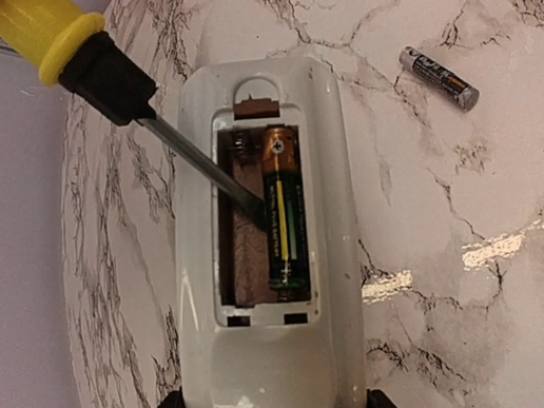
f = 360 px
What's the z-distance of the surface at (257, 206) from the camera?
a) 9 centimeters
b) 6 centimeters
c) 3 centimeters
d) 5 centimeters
a
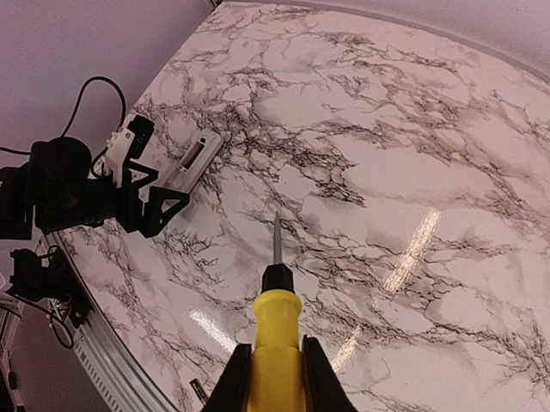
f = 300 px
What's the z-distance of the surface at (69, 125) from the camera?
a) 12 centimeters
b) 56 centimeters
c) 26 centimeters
b
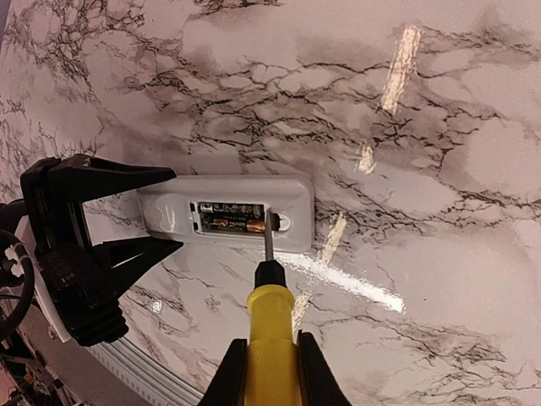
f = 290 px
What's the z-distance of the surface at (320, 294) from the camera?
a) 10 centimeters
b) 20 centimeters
b
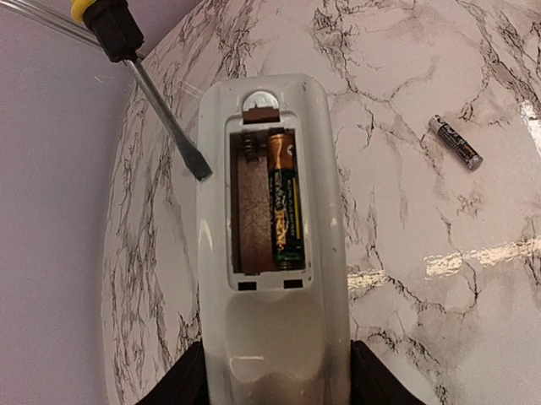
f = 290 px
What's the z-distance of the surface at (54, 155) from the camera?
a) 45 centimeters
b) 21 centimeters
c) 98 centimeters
a
